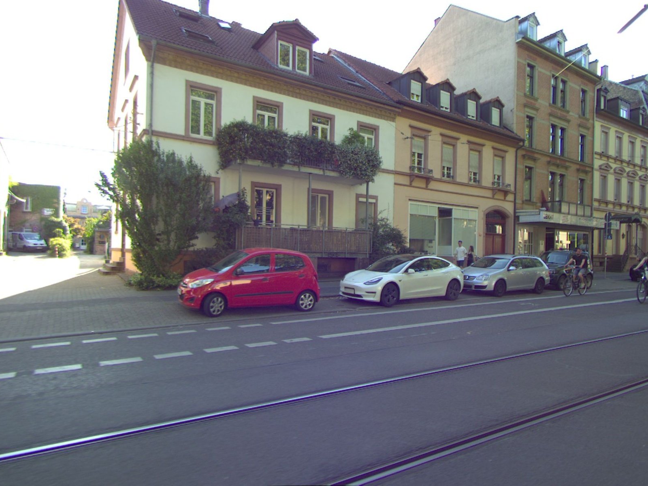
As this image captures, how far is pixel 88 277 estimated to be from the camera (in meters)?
14.8

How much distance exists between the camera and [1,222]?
112ft

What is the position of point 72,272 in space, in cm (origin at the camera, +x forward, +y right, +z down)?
(1645, -1051, 120)

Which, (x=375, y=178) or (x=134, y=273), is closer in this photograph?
(x=134, y=273)

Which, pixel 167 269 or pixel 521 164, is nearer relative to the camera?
pixel 167 269

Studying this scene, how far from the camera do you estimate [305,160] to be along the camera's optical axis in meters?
15.9

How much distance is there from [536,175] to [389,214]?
45.8ft

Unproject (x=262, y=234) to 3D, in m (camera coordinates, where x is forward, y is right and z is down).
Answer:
(14.83, -2.31, -0.30)

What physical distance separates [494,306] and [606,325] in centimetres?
314

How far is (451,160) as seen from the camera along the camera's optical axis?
22.9 metres

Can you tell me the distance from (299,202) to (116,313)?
991 centimetres

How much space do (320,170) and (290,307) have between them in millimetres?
7575

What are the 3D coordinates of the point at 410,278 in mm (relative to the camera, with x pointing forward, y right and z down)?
(12124, 2614, 1023)

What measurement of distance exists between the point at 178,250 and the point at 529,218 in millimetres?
21225

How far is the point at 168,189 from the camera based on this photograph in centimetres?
1244

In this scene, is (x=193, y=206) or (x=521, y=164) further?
(x=521, y=164)

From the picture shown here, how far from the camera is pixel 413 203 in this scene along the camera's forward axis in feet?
69.7

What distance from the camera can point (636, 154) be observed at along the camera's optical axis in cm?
3700

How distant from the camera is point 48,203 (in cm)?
4563

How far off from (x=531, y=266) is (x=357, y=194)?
26.2 feet

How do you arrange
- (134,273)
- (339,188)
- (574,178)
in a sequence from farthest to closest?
(574,178), (339,188), (134,273)

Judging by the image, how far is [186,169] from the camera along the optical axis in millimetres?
13241

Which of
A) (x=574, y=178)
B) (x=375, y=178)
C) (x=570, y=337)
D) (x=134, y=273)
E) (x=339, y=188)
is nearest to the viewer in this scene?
(x=570, y=337)
